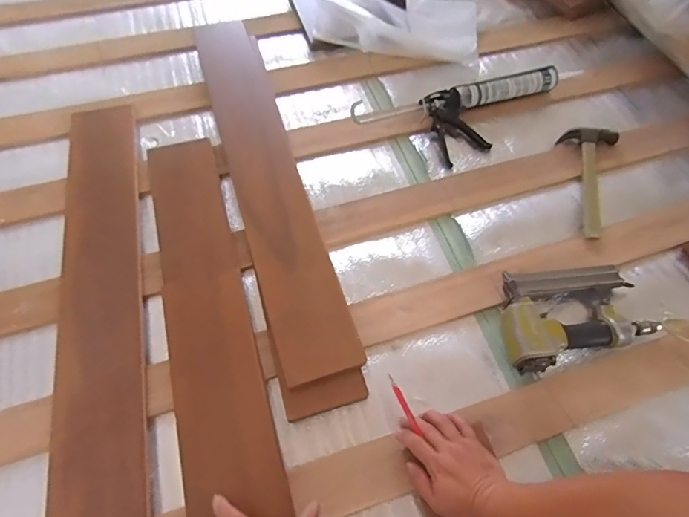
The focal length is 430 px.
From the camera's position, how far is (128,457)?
0.609 meters

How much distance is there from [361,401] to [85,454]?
1.279ft

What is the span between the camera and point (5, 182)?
2.976ft

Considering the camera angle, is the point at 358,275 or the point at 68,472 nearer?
the point at 68,472

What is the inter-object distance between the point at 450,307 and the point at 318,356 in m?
0.252

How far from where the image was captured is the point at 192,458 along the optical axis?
57.2cm

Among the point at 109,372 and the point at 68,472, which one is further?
the point at 109,372

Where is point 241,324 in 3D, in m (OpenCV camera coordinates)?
(-0.169, 0.109, 0.713)

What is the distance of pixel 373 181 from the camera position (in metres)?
0.892

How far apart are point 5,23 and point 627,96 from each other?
1631 millimetres

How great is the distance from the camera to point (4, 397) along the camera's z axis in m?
0.672

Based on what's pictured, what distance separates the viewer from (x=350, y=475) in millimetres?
614

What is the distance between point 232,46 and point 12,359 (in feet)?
2.673

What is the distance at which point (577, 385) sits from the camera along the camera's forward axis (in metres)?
0.685

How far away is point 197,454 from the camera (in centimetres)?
57.3

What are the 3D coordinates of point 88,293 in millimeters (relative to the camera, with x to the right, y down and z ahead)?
(-444, 62, 759)

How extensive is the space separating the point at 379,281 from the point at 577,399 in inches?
14.70

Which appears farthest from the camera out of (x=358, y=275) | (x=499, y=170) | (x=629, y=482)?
(x=499, y=170)

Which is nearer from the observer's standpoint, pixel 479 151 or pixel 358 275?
pixel 358 275

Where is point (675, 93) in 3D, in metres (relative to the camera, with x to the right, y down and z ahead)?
(0.823, -0.410, 1.057)

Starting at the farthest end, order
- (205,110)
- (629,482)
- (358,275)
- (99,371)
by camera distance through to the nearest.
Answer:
(205,110), (358,275), (99,371), (629,482)

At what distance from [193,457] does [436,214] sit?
59.8 cm

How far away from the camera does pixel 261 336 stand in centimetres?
72.2
